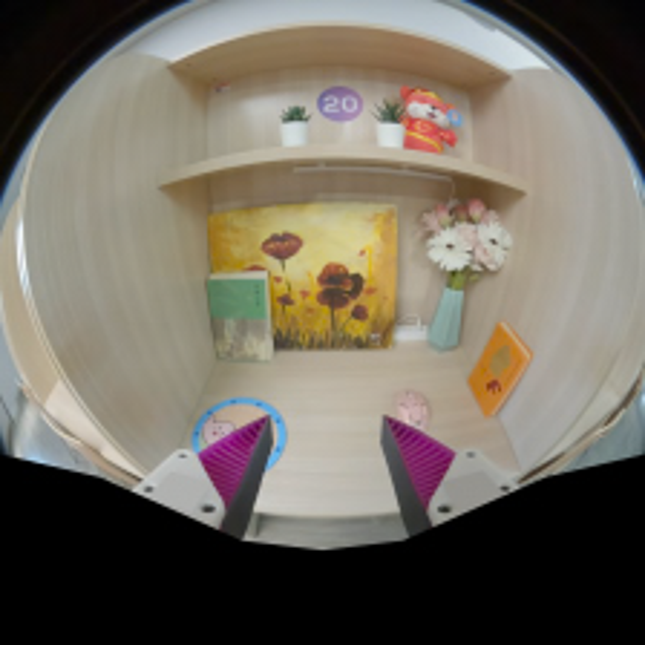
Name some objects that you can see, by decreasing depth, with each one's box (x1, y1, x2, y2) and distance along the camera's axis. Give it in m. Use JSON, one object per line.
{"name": "white power strip", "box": [394, 325, 429, 343], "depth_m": 0.734}
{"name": "green book", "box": [207, 271, 274, 360], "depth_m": 0.637}
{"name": "light blue vase", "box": [429, 288, 464, 351], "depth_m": 0.630}
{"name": "yellow flower painting", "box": [207, 202, 397, 348], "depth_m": 0.626}
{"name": "pink and white flower", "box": [420, 210, 441, 236], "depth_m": 0.541}
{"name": "pink and white flower", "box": [449, 204, 469, 222], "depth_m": 0.515}
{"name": "pink and white flower", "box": [426, 227, 472, 271], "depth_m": 0.509}
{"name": "pink and white flower", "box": [435, 204, 455, 227], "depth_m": 0.503}
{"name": "pink round object", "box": [394, 389, 429, 432], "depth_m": 0.500}
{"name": "pink and white flower", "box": [472, 245, 498, 271], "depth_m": 0.471}
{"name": "pink and white flower", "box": [455, 222, 478, 248], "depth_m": 0.469}
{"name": "pink and white flower", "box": [481, 210, 501, 225], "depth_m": 0.462}
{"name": "pink and white flower", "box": [466, 199, 487, 225], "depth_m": 0.455}
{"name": "orange book", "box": [469, 322, 533, 418], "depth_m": 0.433}
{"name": "potted succulent plant", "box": [282, 107, 311, 147], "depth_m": 0.360}
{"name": "potted succulent plant", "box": [371, 101, 406, 147], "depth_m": 0.333}

